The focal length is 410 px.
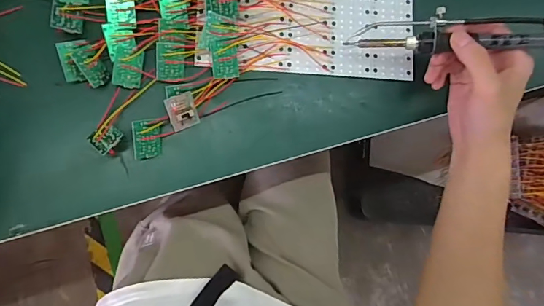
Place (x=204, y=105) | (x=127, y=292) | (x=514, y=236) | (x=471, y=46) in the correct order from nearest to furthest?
(x=471, y=46), (x=204, y=105), (x=127, y=292), (x=514, y=236)

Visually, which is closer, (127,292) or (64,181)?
(64,181)

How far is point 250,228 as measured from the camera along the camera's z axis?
56.9cm

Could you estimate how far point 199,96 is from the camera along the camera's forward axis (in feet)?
1.315

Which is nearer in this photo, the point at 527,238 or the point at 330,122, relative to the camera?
the point at 330,122

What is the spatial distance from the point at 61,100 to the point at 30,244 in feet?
2.740

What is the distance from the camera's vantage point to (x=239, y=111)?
16.01 inches

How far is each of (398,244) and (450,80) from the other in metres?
0.829

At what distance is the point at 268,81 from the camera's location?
41.5cm

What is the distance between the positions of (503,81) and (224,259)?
366mm

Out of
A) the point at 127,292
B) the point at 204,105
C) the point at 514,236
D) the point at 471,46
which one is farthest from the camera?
the point at 514,236

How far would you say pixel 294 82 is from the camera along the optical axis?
1.375ft

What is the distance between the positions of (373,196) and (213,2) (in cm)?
91.5

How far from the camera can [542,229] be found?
3.943 feet

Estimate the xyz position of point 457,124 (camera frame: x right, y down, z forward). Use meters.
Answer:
(0.192, -0.029, 0.421)

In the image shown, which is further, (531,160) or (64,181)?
(531,160)

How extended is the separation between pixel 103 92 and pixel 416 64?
12.55 inches

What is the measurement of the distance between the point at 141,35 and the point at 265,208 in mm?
272

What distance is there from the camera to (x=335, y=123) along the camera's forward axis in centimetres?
42.4

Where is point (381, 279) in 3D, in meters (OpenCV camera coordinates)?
(0.316, 0.367, 1.182)

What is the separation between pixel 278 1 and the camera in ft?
1.387

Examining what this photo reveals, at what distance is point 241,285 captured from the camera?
49.9 centimetres

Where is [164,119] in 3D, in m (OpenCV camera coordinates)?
(-0.102, -0.032, 0.385)
